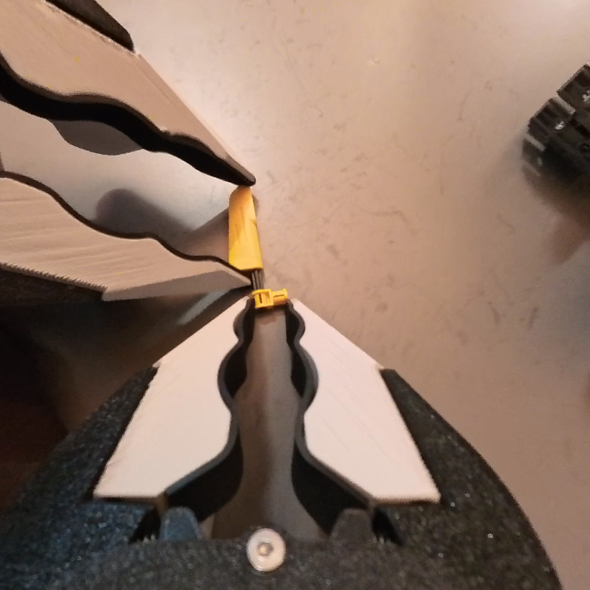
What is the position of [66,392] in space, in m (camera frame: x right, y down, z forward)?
(-0.099, 0.043, 0.136)

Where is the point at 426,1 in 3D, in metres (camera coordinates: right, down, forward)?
(0.074, -0.165, 0.222)

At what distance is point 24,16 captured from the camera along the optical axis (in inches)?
3.74

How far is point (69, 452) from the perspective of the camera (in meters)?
0.064

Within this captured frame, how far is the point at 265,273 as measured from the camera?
6.35 inches

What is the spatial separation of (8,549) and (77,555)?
1.2 cm

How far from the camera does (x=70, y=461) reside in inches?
2.47

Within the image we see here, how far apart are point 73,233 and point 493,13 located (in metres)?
0.256

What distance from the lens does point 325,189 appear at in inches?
7.01

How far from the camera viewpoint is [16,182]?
0.093 metres

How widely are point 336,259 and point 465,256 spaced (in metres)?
0.062

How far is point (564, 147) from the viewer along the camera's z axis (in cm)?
17.8

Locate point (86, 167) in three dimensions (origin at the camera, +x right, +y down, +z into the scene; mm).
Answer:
(-105, -62, 172)

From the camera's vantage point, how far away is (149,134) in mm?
123

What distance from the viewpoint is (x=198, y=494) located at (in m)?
0.061
